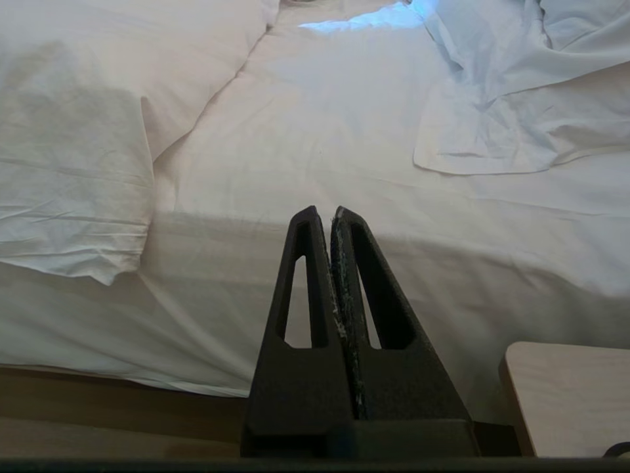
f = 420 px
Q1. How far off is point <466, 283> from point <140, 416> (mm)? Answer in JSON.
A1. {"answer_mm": 630}

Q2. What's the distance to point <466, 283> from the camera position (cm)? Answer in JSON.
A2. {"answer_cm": 36.5}

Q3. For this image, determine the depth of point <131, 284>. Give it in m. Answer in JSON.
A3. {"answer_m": 0.405}

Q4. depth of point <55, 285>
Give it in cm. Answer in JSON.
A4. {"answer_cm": 42.1}

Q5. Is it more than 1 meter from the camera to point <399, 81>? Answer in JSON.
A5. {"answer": false}

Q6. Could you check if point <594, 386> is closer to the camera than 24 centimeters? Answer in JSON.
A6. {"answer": false}

